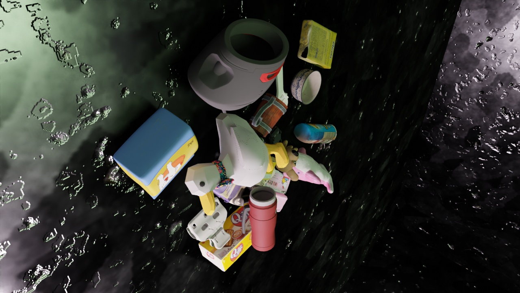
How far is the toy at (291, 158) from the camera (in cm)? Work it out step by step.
Opposite edges: (285, 140), (295, 181)
Actual size ≈ 14.5 cm
Size in pixels = sqrt((295 - 285)^2 + (181 - 140)^2) = 42 px
Focal length ≈ 370 px
Depth = focal length * actual size / size in pixels = 370 * 14.5 / 42 = 127.7 cm
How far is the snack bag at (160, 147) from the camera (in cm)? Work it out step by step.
Opposite edges: (184, 121), (131, 179)
Actual size ≈ 18.0 cm
Size in pixels = sqrt((184 - 131)^2 + (179 - 121)^2) = 79 px
Depth = focal length * actual size / size in pixels = 370 * 18.0 / 79 = 84.3 cm
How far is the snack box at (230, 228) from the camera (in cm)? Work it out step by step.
Opposite edges: (200, 251), (249, 207)
Actual size ≈ 21.5 cm
Size in pixels = sqrt((249 - 200)^2 + (251 - 207)^2) = 66 px
Depth = focal length * actual size / size in pixels = 370 * 21.5 / 66 = 120.5 cm
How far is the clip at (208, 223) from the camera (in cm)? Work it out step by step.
Opposite edges: (191, 237), (223, 205)
Actual size ≈ 13.5 cm
Size in pixels = sqrt((223 - 191)^2 + (237 - 205)^2) = 45 px
Depth = focal length * actual size / size in pixels = 370 * 13.5 / 45 = 111.0 cm
